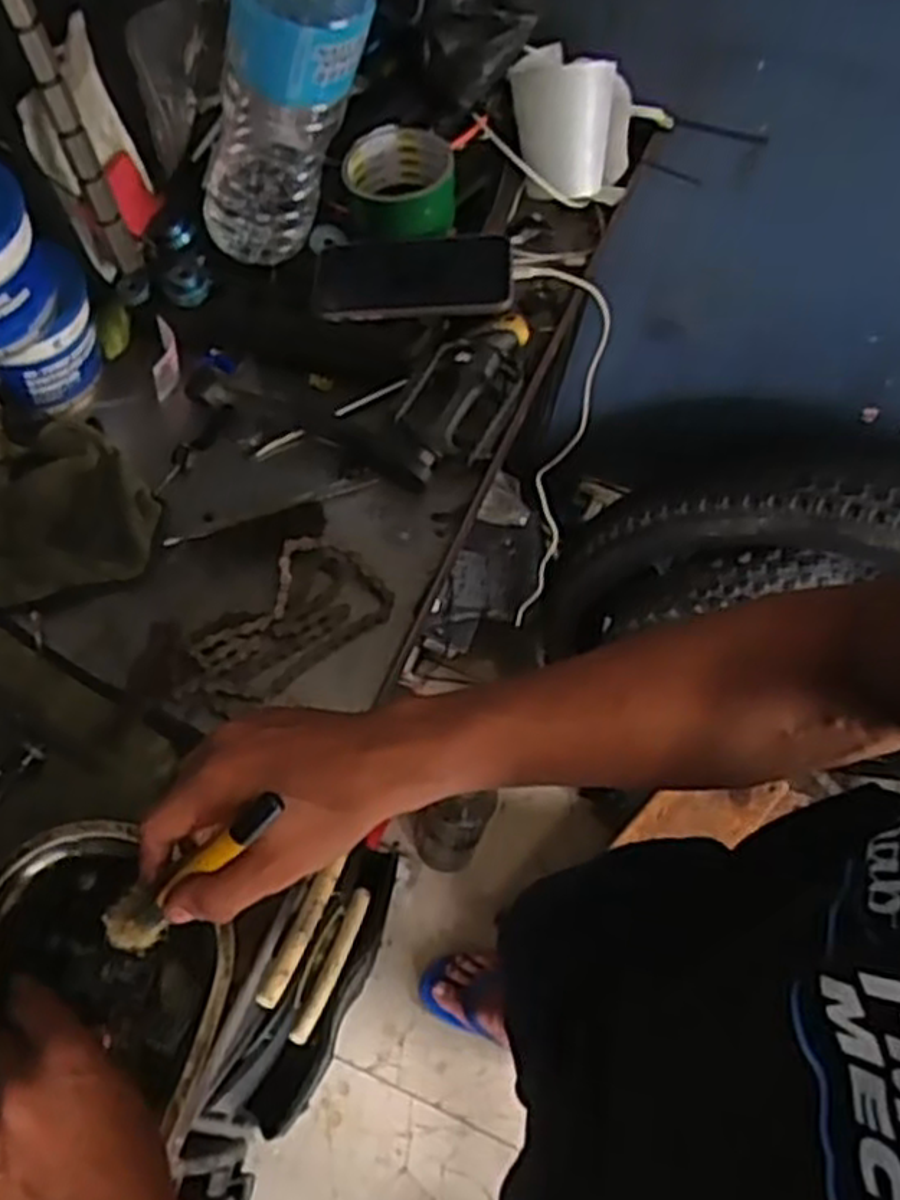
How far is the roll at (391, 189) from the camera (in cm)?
76.5
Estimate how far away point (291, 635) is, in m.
0.651
